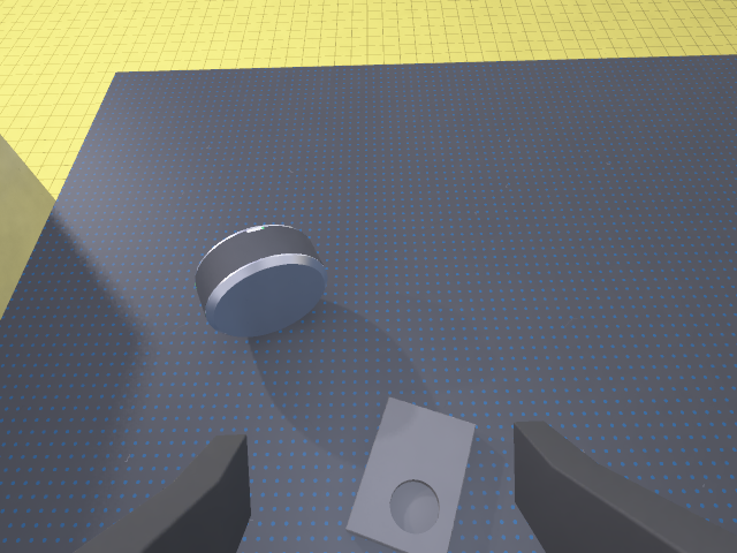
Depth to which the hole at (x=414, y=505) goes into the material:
0.007 metres
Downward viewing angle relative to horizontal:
57°
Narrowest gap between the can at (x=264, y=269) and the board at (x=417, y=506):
0.085 metres
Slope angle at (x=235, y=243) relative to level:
9°
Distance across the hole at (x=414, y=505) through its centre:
0.029 metres
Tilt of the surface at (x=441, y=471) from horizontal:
0°
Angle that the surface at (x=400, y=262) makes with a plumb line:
90°
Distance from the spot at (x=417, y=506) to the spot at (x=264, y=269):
0.168 metres
